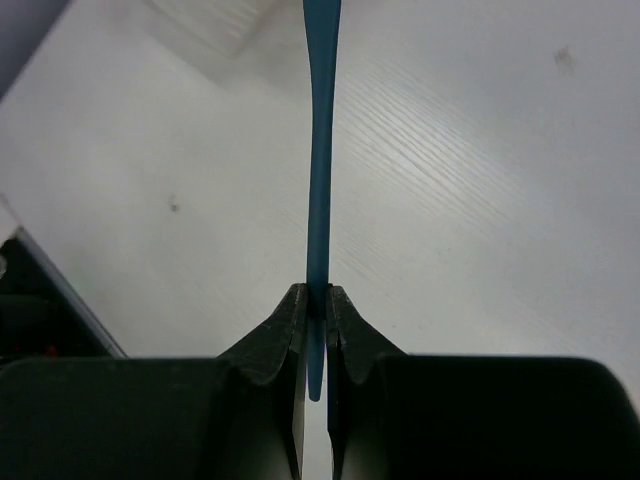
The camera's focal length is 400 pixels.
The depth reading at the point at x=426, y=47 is 13 in.
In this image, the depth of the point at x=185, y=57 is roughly 16 in.
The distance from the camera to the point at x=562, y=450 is 1 in.
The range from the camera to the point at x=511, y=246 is 12 in.
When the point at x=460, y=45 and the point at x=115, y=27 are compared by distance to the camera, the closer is the point at x=460, y=45.
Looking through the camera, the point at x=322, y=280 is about 6 in away.
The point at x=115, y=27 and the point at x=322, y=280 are 18 in apart.
